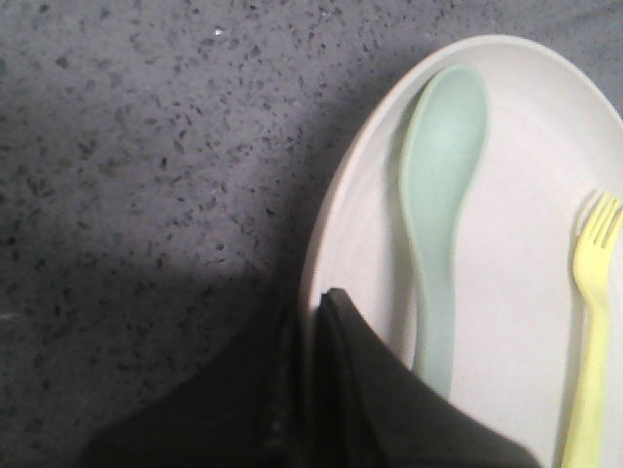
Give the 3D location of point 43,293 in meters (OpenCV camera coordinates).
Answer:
(-0.059, 0.018, 0.105)

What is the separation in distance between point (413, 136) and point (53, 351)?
12.2cm

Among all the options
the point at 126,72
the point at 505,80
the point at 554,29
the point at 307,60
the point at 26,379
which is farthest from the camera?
the point at 554,29

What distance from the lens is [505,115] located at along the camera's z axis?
20.2cm

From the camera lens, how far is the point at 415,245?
16.7 cm

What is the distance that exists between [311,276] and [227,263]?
0.025m

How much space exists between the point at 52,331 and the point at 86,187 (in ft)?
0.108

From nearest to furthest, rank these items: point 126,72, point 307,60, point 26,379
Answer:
1. point 26,379
2. point 126,72
3. point 307,60

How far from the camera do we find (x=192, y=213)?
0.127m

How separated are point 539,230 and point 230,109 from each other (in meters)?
0.150

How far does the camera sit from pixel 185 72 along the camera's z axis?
0.433ft

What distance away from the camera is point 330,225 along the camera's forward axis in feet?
0.416

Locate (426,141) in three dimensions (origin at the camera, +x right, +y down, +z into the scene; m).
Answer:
(0.040, -0.025, 0.168)

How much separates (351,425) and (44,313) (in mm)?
73

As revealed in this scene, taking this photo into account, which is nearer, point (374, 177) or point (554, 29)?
point (374, 177)

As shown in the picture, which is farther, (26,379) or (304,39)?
(304,39)

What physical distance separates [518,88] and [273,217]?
123mm

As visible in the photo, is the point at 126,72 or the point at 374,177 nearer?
the point at 126,72

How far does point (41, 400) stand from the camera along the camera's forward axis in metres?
0.102

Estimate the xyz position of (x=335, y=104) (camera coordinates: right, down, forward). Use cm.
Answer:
(0.8, -3.6, 16.2)

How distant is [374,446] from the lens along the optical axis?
0.202 feet

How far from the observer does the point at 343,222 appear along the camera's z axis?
0.150m

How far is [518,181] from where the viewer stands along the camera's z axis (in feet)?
0.683
